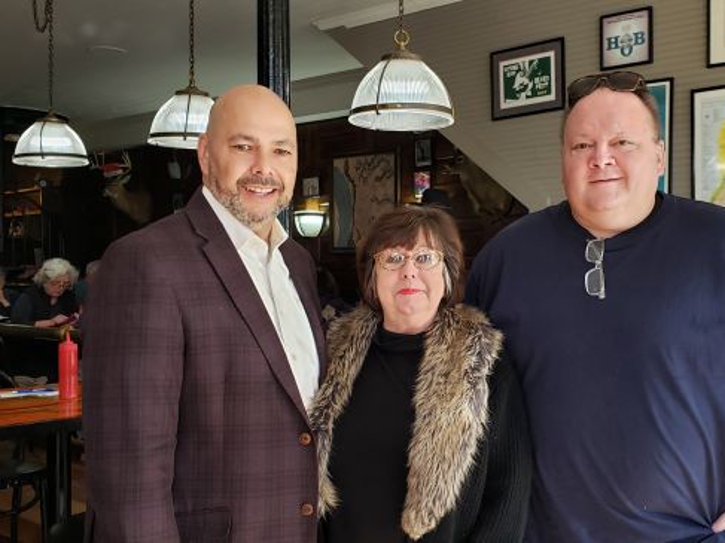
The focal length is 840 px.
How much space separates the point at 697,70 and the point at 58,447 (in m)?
3.65

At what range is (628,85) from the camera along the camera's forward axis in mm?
1731

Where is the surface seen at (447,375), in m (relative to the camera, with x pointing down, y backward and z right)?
(0.20, -1.63, 0.17)

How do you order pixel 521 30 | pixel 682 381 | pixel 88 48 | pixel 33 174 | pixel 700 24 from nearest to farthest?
pixel 682 381, pixel 700 24, pixel 521 30, pixel 88 48, pixel 33 174

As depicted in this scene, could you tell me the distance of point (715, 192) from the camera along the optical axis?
14.2 ft

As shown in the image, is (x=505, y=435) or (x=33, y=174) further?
(x=33, y=174)

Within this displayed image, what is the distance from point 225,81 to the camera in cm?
892

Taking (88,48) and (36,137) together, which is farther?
(88,48)

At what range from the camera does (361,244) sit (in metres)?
1.86

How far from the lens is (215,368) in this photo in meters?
1.57

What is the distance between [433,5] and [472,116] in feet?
2.75

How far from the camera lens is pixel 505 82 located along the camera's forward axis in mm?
5317

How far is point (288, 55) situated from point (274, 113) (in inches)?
51.8

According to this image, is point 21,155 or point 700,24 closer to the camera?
point 700,24

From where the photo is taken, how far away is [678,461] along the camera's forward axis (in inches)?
63.9

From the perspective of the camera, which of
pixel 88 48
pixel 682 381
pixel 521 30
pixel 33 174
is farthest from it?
pixel 33 174

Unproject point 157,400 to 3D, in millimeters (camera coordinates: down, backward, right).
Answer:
(229, -1503, -361)

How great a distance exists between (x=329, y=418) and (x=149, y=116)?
32.3 feet

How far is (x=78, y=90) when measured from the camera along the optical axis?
9421 mm

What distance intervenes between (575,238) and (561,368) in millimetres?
290

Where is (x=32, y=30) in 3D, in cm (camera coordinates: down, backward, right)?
(-200, -712, -273)

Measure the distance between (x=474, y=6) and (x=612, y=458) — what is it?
4386 mm

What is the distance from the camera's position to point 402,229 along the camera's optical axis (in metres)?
1.76
